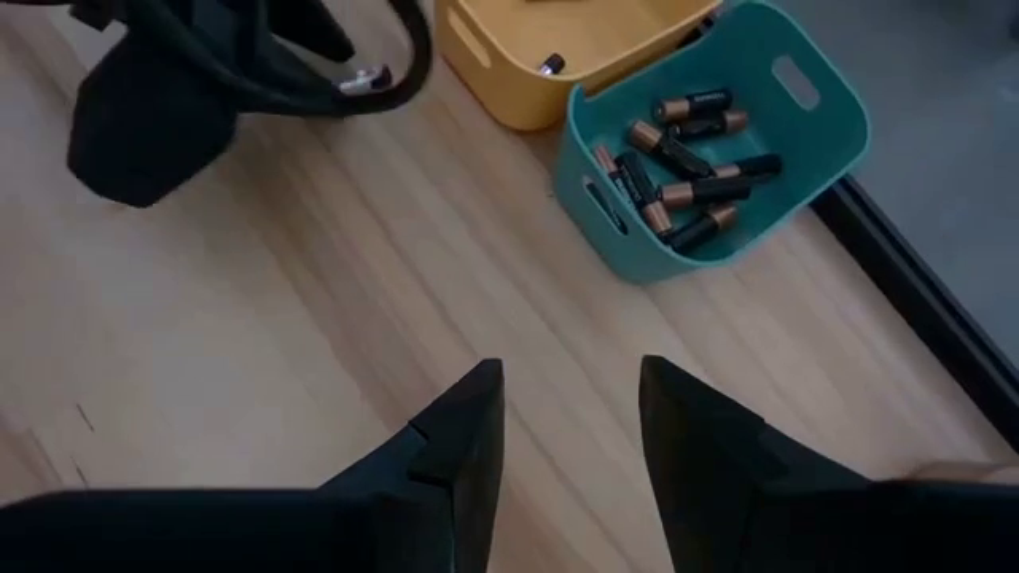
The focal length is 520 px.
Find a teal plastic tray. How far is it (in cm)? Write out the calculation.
Position in the image: (804, 159)
Endpoints: (578, 226), (819, 51)
Span in the image = √((819 - 578)² + (226 - 51)²) = 298 px
Actual span ≈ 15.6 cm
Depth = focal length · actual span / span in the image = 520 · 15.6 / 298 = 27.2 cm
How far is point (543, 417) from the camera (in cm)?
24.5
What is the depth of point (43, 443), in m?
0.199
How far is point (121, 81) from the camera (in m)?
0.154
